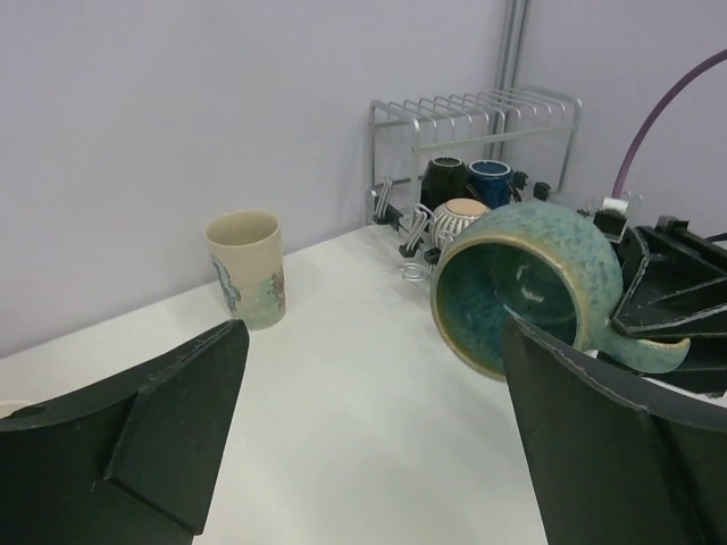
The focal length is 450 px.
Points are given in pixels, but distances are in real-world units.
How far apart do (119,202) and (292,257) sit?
10.74 inches

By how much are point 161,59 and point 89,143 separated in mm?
129

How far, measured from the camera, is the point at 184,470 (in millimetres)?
103

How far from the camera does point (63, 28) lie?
446 mm

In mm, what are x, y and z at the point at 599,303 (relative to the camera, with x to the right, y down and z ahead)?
(120, 16, 230)

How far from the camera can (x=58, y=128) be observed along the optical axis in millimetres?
484

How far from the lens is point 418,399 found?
19.78 inches

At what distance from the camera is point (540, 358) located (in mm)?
114

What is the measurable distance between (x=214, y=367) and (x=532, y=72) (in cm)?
85.6

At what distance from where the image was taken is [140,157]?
54.8 centimetres

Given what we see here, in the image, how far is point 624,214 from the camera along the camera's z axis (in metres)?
0.358

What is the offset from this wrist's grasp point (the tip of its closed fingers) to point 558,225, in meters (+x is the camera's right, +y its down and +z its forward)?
(0.104, -0.046, 0.096)

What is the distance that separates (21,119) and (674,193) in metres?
0.871

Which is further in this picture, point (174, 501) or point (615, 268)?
point (615, 268)

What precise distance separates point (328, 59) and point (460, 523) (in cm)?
59.8

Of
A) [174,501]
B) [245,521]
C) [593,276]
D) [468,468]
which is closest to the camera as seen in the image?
[174,501]

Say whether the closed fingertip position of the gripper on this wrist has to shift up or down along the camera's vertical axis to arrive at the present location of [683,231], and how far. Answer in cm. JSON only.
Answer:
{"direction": "up", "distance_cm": 4.8}

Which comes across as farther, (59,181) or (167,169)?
(167,169)

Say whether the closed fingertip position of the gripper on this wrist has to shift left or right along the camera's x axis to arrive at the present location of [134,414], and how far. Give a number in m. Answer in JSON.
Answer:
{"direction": "left", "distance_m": 0.045}

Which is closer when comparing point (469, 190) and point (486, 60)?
point (469, 190)

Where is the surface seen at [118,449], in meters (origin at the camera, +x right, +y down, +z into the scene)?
(-0.044, 0.031, 0.077)

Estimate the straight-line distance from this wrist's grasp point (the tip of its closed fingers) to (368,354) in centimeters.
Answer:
41.8

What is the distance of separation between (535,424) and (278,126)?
604 millimetres

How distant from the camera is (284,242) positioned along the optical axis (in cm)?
74.6

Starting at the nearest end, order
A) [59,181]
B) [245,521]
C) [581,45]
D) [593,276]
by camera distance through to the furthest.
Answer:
[593,276]
[245,521]
[59,181]
[581,45]

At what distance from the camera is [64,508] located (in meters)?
0.066

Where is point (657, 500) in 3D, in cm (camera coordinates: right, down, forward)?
(4.4, 3.5, 6.7)
